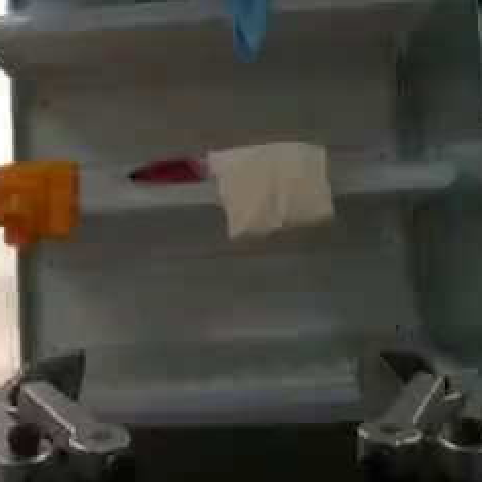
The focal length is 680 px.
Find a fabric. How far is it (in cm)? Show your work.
Location: (274, 188)
Edge pixels: (220, 196), (327, 178)
Apparent size = sqrt((327 - 220)^2 + (196 - 178)^2) = 109 px
Actual size: about 19.0 cm
Distance from the camera = focal length * actual size / apparent size = 680 * 19.0 / 109 = 118.5 cm
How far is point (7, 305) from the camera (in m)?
1.771
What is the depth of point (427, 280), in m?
1.442
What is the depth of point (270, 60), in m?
1.581
